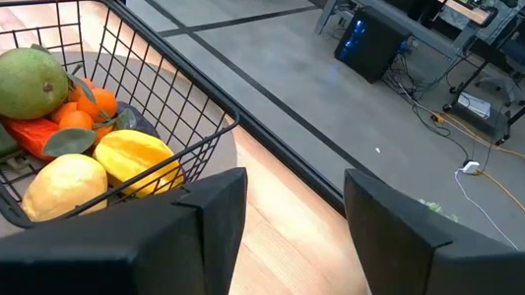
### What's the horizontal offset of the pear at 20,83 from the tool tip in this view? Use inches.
Left: 11 in.

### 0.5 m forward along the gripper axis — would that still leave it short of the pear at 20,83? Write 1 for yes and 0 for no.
0

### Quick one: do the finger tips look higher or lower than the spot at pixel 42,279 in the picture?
Higher.

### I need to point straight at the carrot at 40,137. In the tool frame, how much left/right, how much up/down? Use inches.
Left: 10 in, down: 3 in.

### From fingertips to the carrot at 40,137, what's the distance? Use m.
About 0.34 m.

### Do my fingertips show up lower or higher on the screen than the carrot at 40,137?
Lower.

